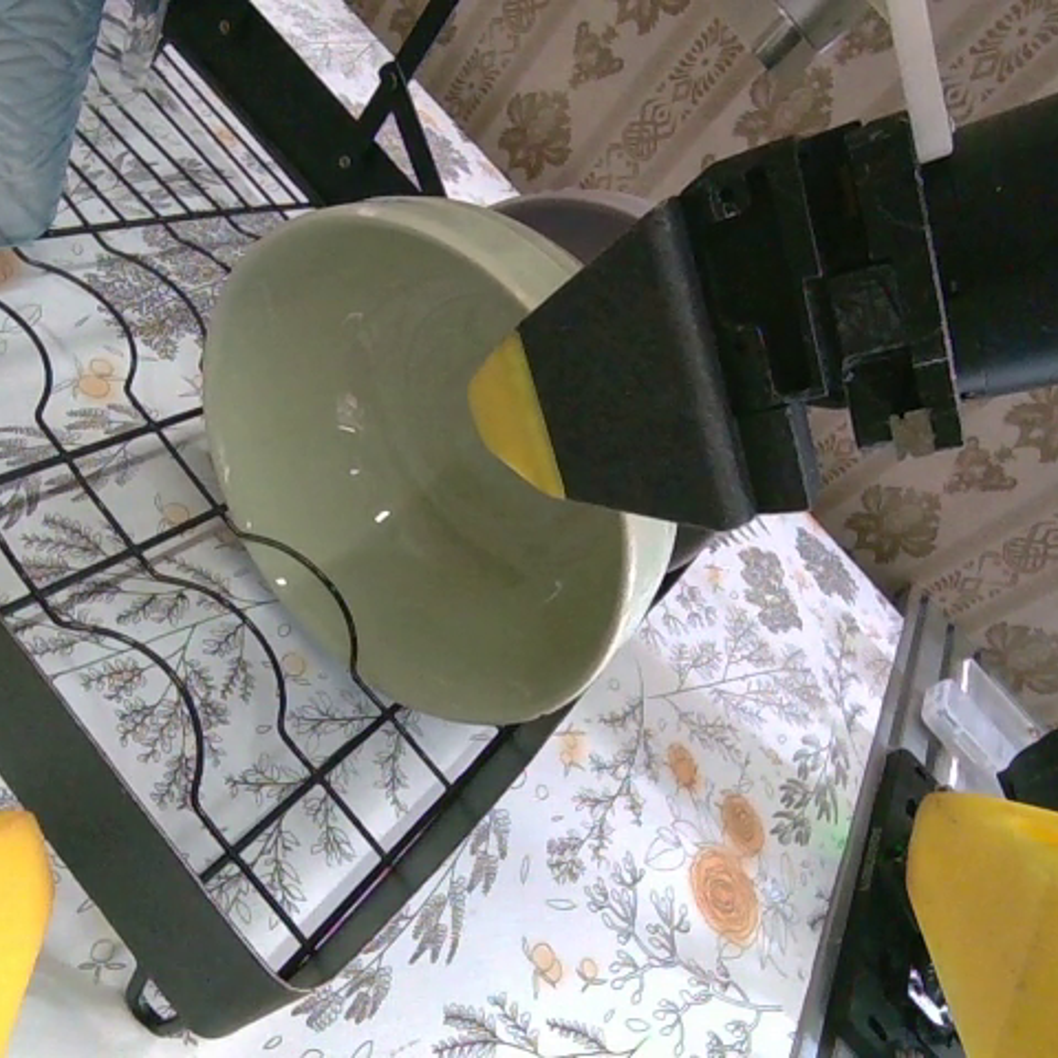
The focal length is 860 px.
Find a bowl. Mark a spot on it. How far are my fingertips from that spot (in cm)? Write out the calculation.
Where the fingertips would meet: at (473, 844), depth ≈ 9.4 cm
Bowl: at (406, 441), depth ≈ 28.4 cm
Ahead = object depth − fingertip depth = 28.4 − 9.4 = 19.0 cm
Right of the fingertips ≈ -1.8 cm
Down from the fingertips ≈ -6.4 cm
Total distance = √(ahead² + right² + down²) = √(19.0² + (-1.8)² + (-6.4)²) = 20.1 cm
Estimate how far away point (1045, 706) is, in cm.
65.9
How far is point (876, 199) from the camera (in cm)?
14.3
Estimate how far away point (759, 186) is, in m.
0.14
